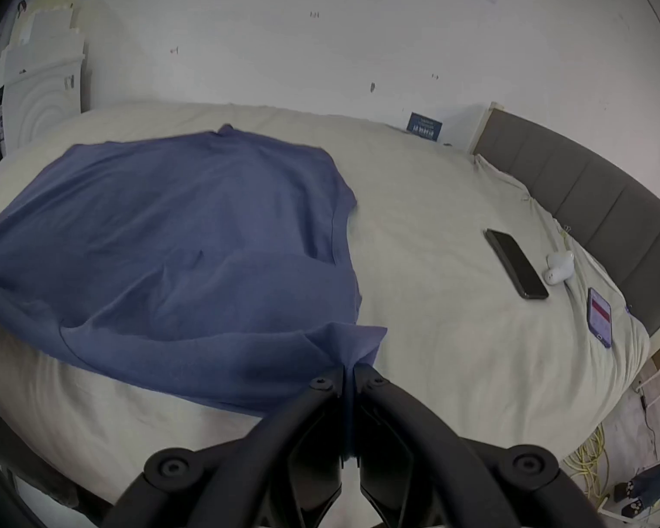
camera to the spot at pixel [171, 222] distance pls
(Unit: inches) Maybe 9.4in.
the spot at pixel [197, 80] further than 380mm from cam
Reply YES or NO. YES
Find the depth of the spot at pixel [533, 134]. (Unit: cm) Approximately 63.5cm.
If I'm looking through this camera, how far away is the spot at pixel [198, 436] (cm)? About 12.3cm from the camera.
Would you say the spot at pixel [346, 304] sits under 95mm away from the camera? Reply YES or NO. NO
